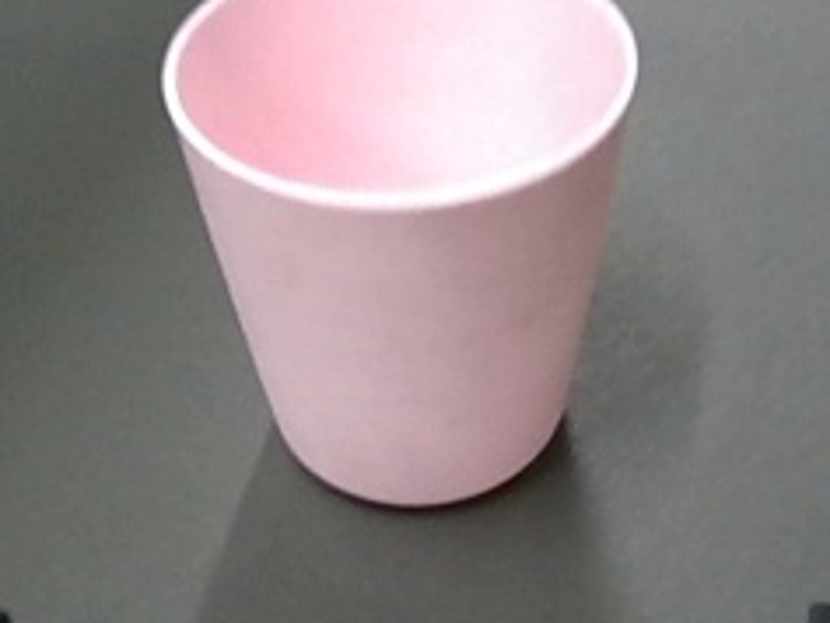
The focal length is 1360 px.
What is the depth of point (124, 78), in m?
0.359
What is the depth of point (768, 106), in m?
0.349
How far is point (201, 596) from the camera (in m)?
0.233
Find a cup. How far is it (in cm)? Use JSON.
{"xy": [397, 211], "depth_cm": 19.2}
